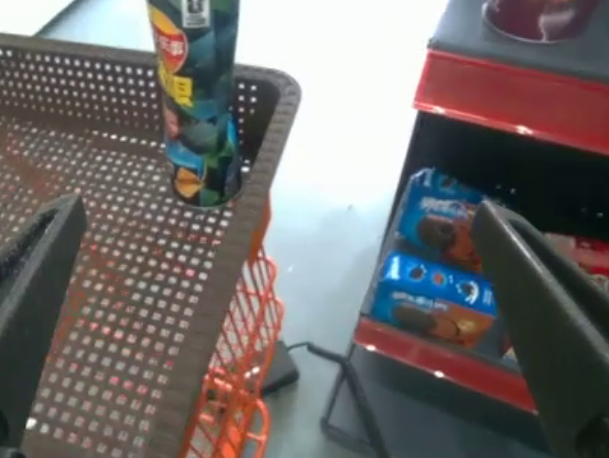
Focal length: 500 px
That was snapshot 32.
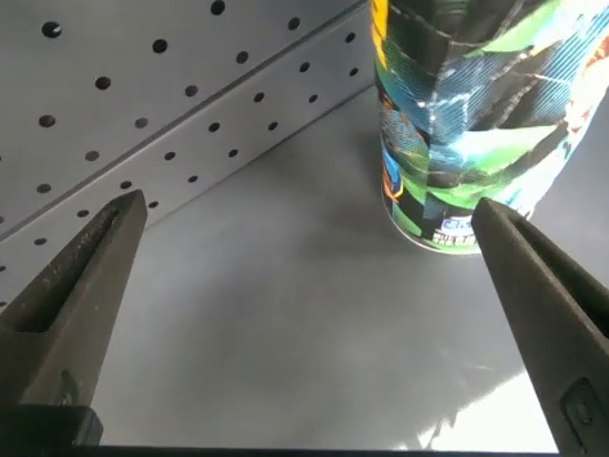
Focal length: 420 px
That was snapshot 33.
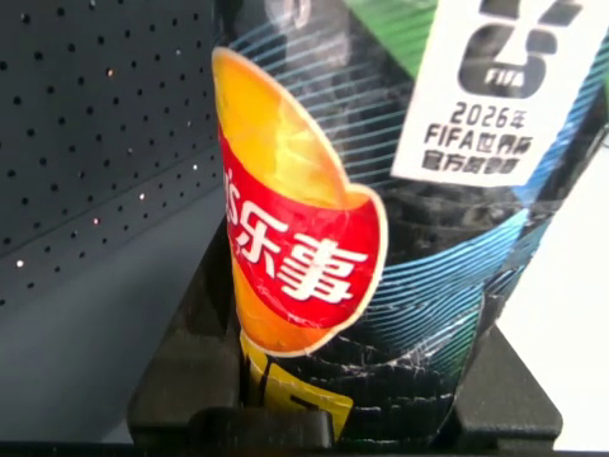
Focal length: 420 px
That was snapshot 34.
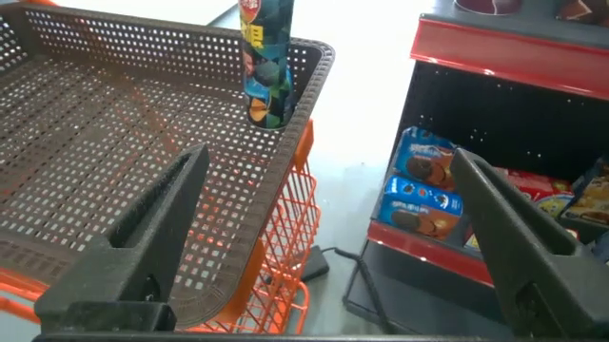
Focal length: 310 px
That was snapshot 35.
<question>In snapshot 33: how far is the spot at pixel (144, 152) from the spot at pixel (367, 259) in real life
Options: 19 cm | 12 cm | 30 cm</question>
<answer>12 cm</answer>
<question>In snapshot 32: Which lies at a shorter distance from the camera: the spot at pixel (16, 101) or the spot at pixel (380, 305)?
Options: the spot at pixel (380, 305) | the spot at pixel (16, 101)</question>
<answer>the spot at pixel (16, 101)</answer>
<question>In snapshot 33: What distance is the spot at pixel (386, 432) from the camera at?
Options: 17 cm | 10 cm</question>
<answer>17 cm</answer>
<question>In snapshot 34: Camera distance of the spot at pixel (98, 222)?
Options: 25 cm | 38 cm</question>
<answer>38 cm</answer>
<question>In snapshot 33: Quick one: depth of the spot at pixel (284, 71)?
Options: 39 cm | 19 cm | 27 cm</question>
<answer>19 cm</answer>
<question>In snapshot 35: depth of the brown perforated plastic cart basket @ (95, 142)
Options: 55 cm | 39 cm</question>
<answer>39 cm</answer>
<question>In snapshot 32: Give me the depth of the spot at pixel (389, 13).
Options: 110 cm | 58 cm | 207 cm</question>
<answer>207 cm</answer>
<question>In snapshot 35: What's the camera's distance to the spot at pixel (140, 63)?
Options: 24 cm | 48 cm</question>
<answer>48 cm</answer>
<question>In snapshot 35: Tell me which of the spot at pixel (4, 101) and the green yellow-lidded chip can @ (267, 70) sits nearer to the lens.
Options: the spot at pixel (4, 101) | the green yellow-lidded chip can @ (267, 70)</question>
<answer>the green yellow-lidded chip can @ (267, 70)</answer>
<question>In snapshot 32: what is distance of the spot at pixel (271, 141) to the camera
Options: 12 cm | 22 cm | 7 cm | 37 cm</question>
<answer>37 cm</answer>
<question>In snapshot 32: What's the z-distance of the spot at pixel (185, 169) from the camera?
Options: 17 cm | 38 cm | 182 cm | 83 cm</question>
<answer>38 cm</answer>
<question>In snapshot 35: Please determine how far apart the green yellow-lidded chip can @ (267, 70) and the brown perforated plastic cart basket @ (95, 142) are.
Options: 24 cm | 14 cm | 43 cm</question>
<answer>24 cm</answer>
